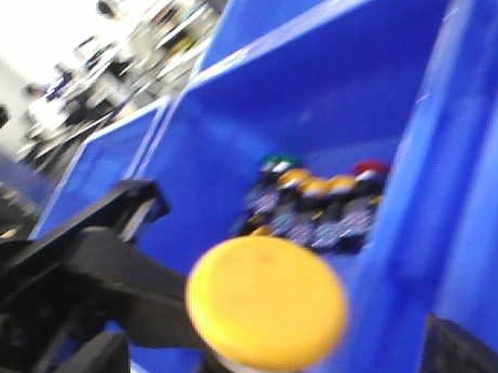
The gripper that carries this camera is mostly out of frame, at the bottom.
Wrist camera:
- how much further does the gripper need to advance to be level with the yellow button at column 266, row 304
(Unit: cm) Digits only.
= 0.9
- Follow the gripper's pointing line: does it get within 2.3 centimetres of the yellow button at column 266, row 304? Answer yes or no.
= yes
